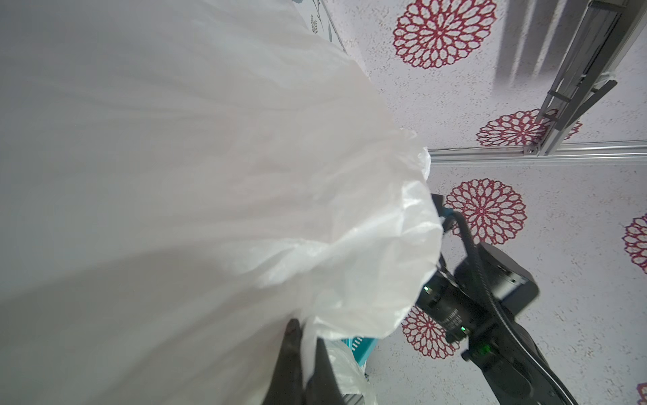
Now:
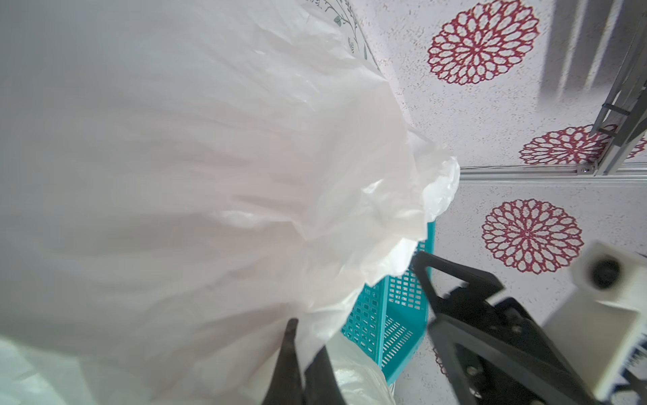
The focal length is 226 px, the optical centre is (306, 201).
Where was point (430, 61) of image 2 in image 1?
[395, 43]
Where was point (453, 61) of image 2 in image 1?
[417, 44]
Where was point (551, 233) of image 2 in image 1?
[501, 209]
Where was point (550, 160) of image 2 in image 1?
[502, 142]
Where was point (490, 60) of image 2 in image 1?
[452, 44]
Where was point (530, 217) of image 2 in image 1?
[484, 195]
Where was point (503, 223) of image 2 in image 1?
[461, 202]
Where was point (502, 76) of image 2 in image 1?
[463, 60]
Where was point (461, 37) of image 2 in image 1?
[425, 20]
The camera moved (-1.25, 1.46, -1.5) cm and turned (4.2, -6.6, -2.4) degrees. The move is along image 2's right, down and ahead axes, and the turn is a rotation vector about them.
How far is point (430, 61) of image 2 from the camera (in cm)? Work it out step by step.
Match in image 1: (395, 43)
Lens distortion: small, but non-square pixels can throw off triangulation
Depth by eye ~ 48.3 cm
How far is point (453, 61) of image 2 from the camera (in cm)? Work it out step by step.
Match in image 1: (417, 44)
Lens distortion: small, but non-square pixels can throw off triangulation
Depth by eye ~ 46.9 cm
